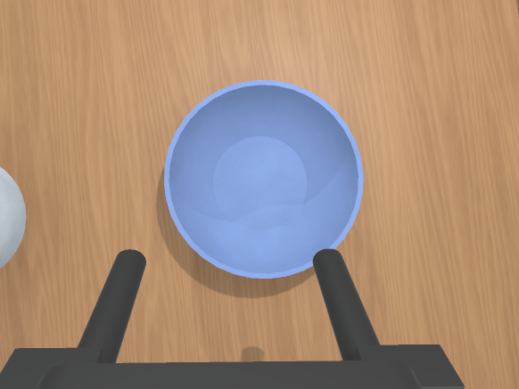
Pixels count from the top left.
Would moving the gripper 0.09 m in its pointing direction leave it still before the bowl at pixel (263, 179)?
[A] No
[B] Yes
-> B
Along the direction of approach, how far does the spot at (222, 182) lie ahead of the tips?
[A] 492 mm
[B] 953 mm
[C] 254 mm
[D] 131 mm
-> D
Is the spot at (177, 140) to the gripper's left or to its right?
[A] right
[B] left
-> B
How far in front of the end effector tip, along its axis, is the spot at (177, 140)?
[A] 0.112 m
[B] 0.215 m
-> A
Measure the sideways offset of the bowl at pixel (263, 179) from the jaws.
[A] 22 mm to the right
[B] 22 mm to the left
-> A
